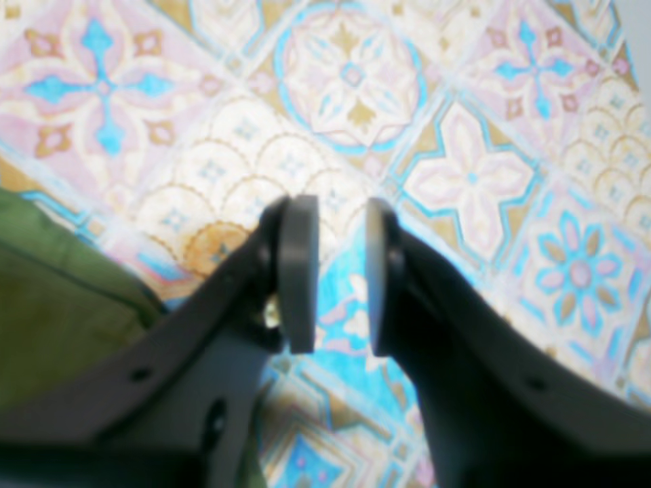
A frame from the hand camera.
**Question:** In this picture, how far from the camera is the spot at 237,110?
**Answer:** 18.7 cm.

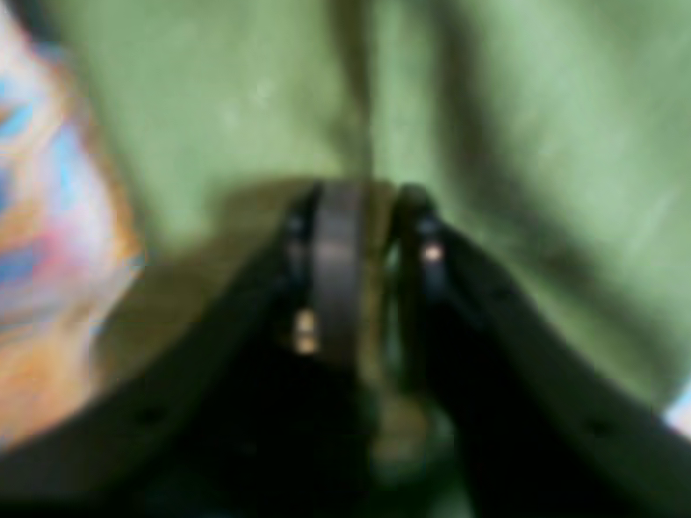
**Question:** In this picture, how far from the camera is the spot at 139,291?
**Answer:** 12.2 cm.

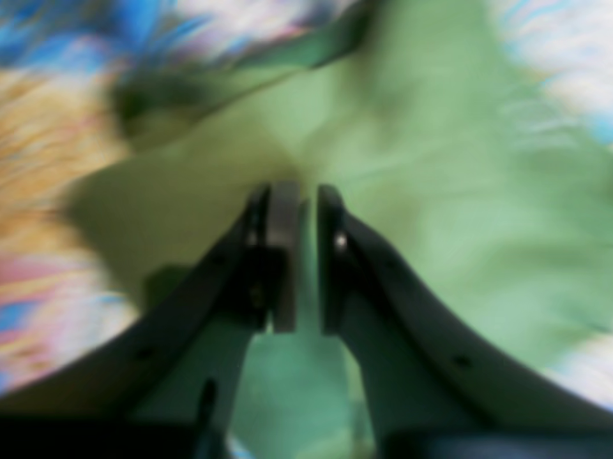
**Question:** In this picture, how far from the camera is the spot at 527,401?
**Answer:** 4.9 cm.

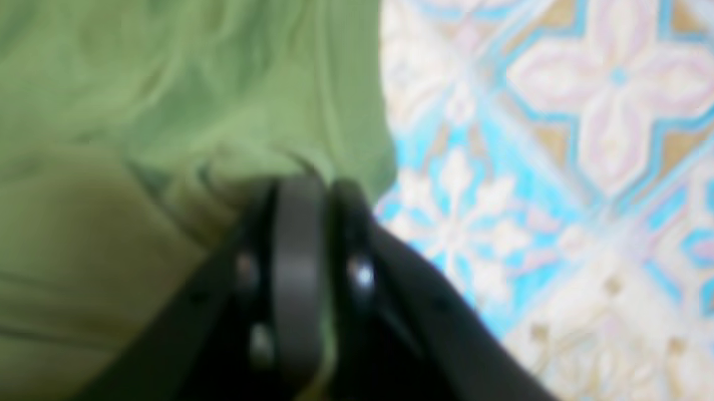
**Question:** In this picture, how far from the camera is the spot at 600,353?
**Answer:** 21.9 cm.

